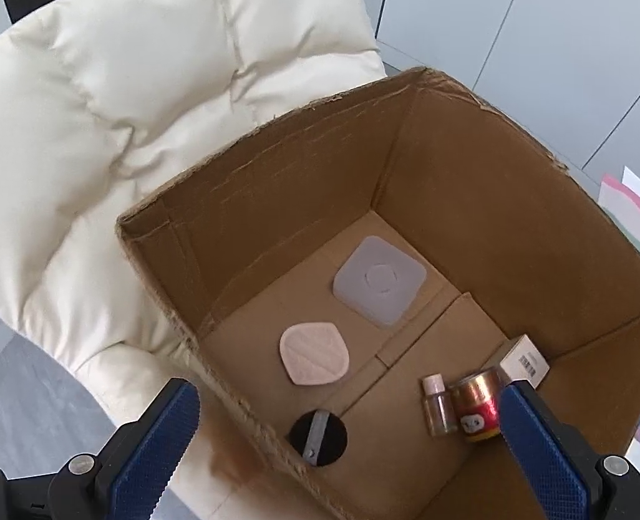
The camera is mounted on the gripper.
checking depth order, the black puff at column 317, row 438 or the translucent square lid at column 380, row 282 nearer the camera? the black puff
Which is nearer to us in this shot, the open cardboard box at column 550, row 243 or the small white carton at column 526, row 361? the open cardboard box
From this vantage point, how far off is pixel column 211, row 308, in centimeters? 35.7 centimetres
depth of the pink cap at column 433, row 382
(Unit: centimeters) 34.9 centimetres
Report the point-to-point distance between the cream chair at column 113, row 118 and the small white carton at column 526, row 361. (Unit: centimeters) 45.5 centimetres
What's the range from the camera to the cream chair at column 113, row 118, in centimeters? 27.9 centimetres
Less than 46 centimetres from the camera: is that where pixel column 147, row 380 is? yep
